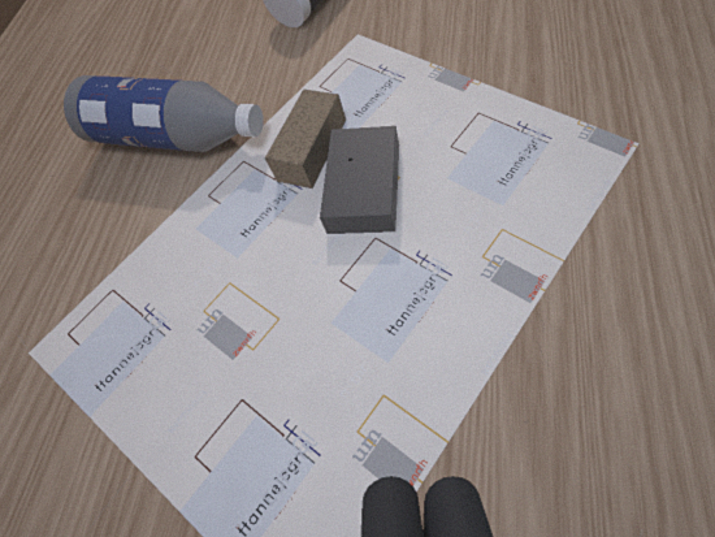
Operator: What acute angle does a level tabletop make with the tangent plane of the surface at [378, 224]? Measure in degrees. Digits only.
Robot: 90
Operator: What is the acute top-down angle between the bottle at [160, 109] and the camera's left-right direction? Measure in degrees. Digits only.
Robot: 14
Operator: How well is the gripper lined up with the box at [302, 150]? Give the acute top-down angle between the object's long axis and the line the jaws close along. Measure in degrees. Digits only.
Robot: 71
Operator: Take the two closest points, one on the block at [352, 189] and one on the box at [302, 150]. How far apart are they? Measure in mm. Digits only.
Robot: 4
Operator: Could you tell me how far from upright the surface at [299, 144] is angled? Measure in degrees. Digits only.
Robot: 90
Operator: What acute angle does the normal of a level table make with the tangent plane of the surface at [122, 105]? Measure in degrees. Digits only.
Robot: 57
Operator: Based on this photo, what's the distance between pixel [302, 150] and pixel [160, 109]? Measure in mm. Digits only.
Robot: 139
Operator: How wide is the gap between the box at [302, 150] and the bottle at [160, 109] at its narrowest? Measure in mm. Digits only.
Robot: 28
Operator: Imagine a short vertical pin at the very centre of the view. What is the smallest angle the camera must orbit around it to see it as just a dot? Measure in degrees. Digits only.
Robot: 30
